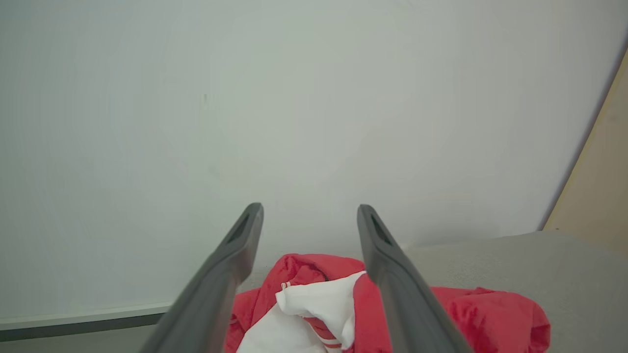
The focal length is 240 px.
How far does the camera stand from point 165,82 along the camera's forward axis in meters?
0.445

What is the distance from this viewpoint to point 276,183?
23.16 inches

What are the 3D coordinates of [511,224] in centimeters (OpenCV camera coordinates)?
(79.6, 12.0, 93.2)

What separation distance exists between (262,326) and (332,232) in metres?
0.455

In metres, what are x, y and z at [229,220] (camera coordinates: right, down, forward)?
(-0.205, 0.064, 0.592)

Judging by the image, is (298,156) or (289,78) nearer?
(289,78)

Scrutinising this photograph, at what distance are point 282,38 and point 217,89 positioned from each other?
0.164 metres

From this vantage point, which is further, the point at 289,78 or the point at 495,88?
the point at 495,88

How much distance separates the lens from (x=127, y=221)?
523mm

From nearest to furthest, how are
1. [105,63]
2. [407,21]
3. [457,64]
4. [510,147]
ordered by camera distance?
[105,63], [407,21], [457,64], [510,147]

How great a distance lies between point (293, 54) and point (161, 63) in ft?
0.817

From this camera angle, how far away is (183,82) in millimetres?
453

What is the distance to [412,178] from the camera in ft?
2.282

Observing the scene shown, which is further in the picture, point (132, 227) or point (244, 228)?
point (132, 227)

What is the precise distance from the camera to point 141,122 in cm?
45.9

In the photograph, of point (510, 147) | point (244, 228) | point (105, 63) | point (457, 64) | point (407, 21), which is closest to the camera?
point (244, 228)

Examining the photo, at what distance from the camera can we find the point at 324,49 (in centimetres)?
49.9

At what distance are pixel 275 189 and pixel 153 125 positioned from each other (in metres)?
0.282

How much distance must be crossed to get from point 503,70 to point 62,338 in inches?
53.56

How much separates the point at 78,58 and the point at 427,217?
3.029ft

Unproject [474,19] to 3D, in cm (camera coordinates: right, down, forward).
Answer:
(39.0, -42.3, 55.5)

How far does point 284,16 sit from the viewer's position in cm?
45.6

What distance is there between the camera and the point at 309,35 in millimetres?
481
